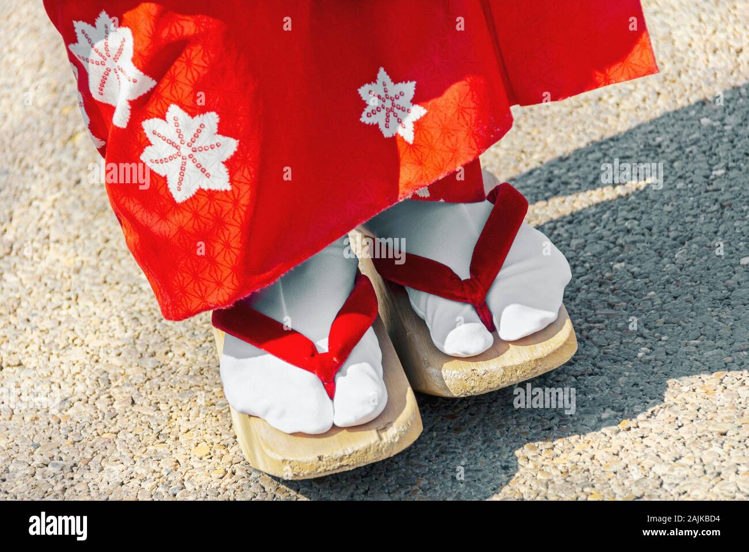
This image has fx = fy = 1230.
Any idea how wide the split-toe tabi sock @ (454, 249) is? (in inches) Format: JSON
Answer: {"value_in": 3.2}
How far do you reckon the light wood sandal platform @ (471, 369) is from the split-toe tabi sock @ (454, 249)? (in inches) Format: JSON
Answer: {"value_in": 2.8}
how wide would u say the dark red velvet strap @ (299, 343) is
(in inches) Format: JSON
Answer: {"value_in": 3.2}
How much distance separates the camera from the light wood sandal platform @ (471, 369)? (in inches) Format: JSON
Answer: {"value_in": 25.7}
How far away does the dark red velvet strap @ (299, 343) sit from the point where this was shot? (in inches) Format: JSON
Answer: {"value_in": 25.2}
